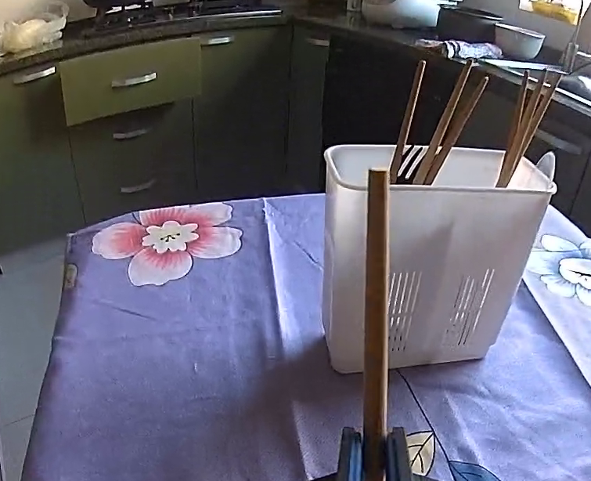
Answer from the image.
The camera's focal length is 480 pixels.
Between the purple floral tablecloth at (188, 361) and the light wooden chopstick at (376, 314), the one more in the foreground is the light wooden chopstick.
Between the white slotted utensil holder at (423, 259) and the surface at (16, 219), the one more in the foreground is the white slotted utensil holder at (423, 259).
Between the surface at (27, 418) and the surface at (237, 273), the one more in the foreground is the surface at (237, 273).
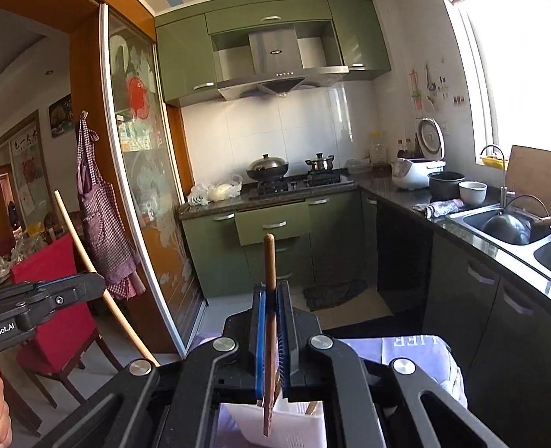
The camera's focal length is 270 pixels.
Between the surface at (221, 44) and the white perforated plastic utensil holder at (290, 431), the one more in the foreground is the white perforated plastic utensil holder at (290, 431).
Between the surface at (124, 100) and the surface at (189, 46), the one more in the foreground is the surface at (124, 100).
Between the surface at (470, 148) and the surface at (209, 261), the one more in the foreground is the surface at (470, 148).
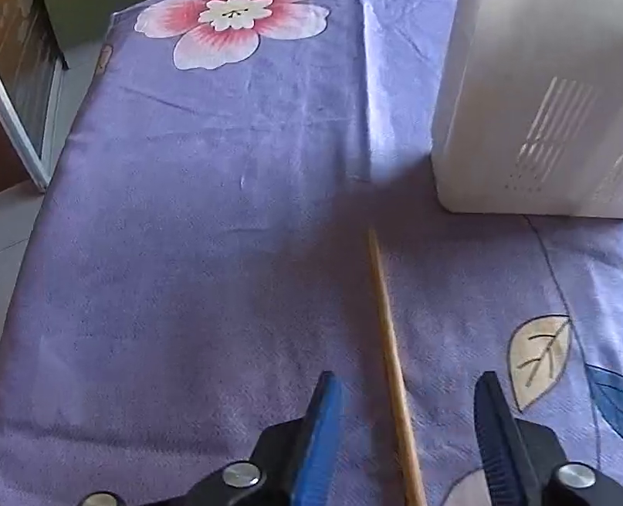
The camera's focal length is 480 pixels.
Between the surface at (76, 317) and the pale chopstick at (414, 468), the one more in the foreground is the pale chopstick at (414, 468).
Between the surface at (415, 169) and the white holder at (596, 73), the one more in the foreground is the white holder at (596, 73).
